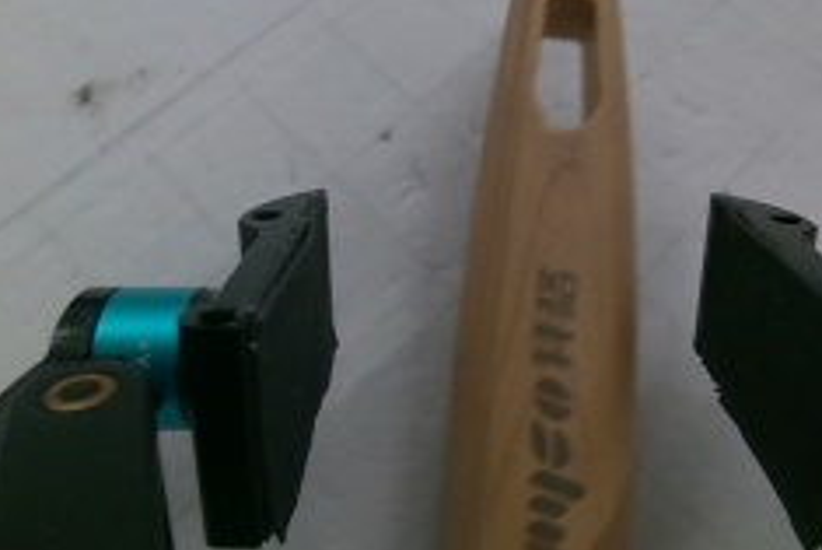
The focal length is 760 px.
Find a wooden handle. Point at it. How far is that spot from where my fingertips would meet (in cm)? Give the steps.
Where the fingertips would meet: at (509, 263), depth ≈ 11.4 cm
Wooden handle: at (543, 320), depth ≈ 9.6 cm
Ahead = object depth - fingertip depth = 9.6 - 11.4 = -1.8 cm
Right of the fingertips ≈ 0.3 cm
Down from the fingertips ≈ 0.6 cm
Straight-line distance = √(ahead² + right² + down²) = √((-1.8)² + 0.3² + 0.6²) = 1.9 cm
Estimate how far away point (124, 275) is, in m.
0.121
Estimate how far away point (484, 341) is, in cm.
9.7
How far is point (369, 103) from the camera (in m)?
0.136
